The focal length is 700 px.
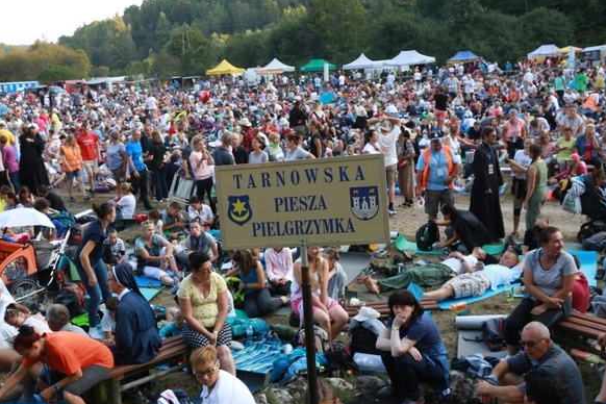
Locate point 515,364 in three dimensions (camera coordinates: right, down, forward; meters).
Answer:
(1.51, 1.16, 5.06)

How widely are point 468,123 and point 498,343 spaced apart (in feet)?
43.5

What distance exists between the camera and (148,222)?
9347mm

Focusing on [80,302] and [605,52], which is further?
[605,52]

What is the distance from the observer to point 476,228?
30.7ft

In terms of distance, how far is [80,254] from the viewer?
708cm

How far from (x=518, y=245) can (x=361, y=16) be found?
6778 centimetres

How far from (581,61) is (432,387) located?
38.8m

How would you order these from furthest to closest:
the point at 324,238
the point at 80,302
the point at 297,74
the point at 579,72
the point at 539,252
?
1. the point at 297,74
2. the point at 579,72
3. the point at 80,302
4. the point at 539,252
5. the point at 324,238

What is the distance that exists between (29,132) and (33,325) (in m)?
8.66

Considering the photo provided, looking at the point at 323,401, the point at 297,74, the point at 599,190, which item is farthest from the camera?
the point at 297,74

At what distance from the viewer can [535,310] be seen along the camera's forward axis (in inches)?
230

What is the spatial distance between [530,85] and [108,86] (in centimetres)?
3322

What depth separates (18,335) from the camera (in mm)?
5056

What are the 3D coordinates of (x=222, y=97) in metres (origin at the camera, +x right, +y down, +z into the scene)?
(-4.49, -5.82, 38.98)

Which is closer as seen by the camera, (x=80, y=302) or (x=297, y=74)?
(x=80, y=302)

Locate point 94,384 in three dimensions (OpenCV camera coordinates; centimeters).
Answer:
(-163, 142, 540)

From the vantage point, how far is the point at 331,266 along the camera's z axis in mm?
6967

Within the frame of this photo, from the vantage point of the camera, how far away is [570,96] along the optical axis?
21.8 meters

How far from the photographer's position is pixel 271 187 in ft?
9.73

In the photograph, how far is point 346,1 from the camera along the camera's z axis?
7291 centimetres

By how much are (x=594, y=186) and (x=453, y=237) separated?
6.59 ft
